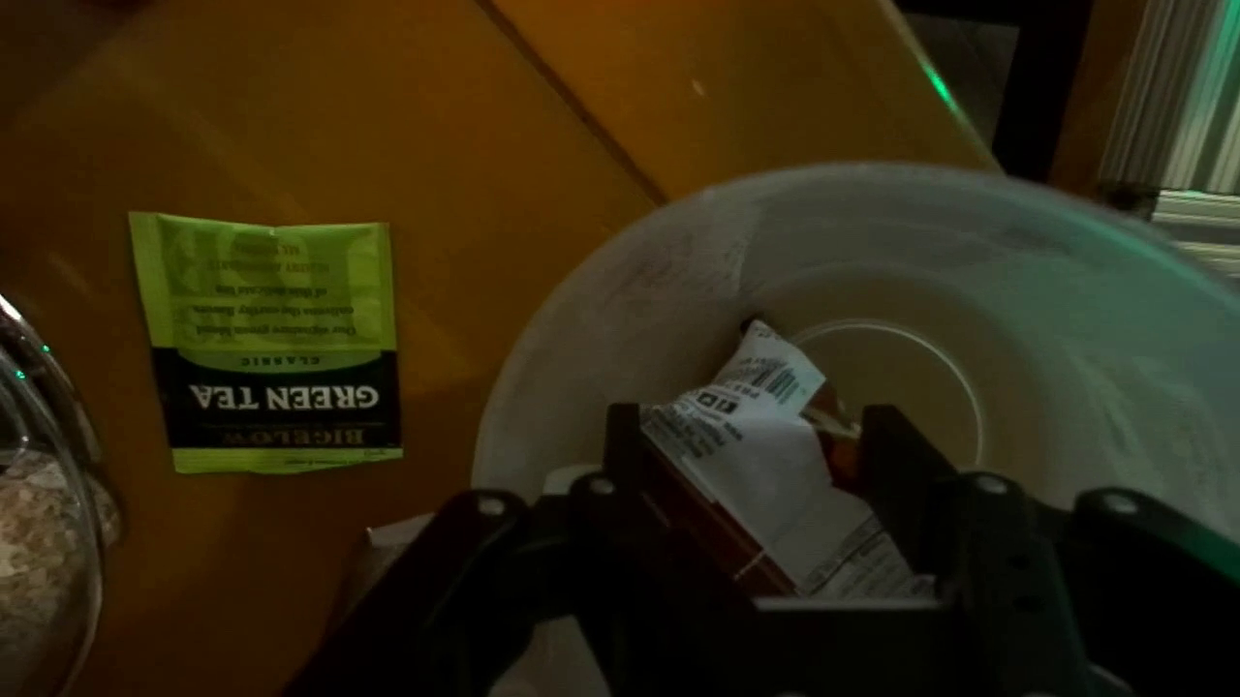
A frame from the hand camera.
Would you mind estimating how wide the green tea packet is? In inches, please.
about 2.7 inches
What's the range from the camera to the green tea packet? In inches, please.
about 8.0 inches
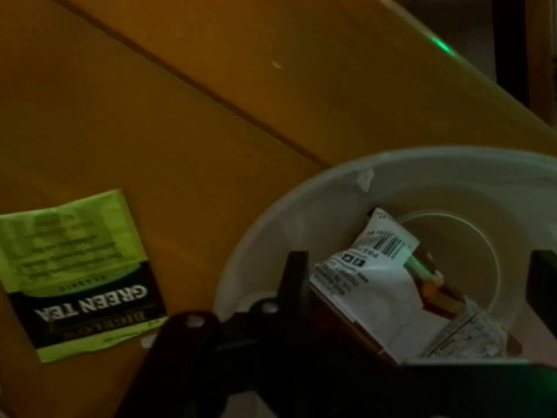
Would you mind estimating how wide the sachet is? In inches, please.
about 2.7 inches
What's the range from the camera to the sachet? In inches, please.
about 8.2 inches
